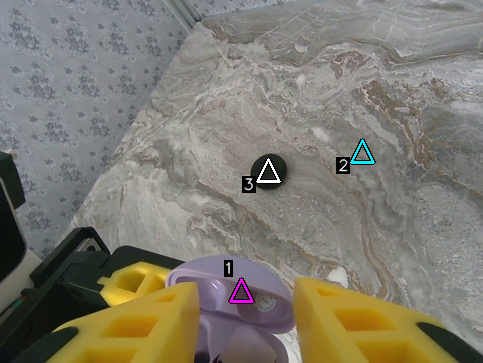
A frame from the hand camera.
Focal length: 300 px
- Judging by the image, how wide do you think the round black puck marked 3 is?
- That'd be about 4.7 centimetres.
